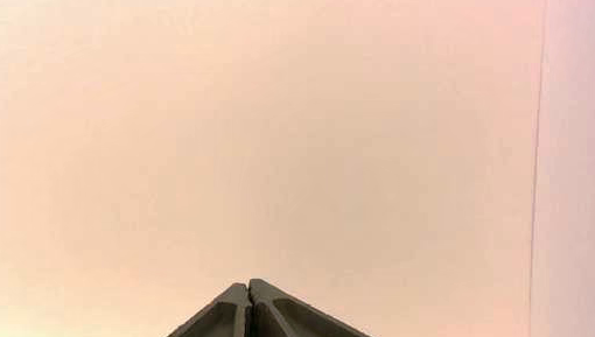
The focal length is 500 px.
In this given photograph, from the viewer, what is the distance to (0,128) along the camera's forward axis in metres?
0.720

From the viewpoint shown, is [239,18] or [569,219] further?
[239,18]

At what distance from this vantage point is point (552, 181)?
0.651 meters

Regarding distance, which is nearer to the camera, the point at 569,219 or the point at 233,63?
the point at 569,219

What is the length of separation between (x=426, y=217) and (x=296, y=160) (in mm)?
191

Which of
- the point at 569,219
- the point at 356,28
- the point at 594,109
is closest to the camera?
the point at 594,109

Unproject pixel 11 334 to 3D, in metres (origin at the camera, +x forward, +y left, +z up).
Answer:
(0.777, 0.499, -0.289)

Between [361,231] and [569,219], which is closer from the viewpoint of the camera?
[569,219]

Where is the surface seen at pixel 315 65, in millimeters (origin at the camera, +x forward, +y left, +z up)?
(681, -20, 134)

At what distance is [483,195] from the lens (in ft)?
2.287

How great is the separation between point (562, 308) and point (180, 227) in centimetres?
50.1

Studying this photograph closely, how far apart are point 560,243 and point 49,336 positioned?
765 millimetres

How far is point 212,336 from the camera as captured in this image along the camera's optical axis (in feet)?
0.306

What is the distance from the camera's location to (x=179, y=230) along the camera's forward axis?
0.728m

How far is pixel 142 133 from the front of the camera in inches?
27.86

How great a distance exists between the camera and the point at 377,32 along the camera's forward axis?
671 millimetres

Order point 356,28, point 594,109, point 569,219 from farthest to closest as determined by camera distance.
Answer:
point 356,28 → point 569,219 → point 594,109

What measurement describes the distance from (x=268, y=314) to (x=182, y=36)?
0.630 meters

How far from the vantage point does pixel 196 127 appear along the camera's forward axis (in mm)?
702

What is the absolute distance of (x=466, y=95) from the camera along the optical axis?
26.74 inches

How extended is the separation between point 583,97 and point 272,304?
1.843 ft

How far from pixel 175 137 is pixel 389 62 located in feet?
0.997

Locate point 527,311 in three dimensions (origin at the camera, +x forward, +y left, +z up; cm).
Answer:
(71.5, -30.8, -19.7)
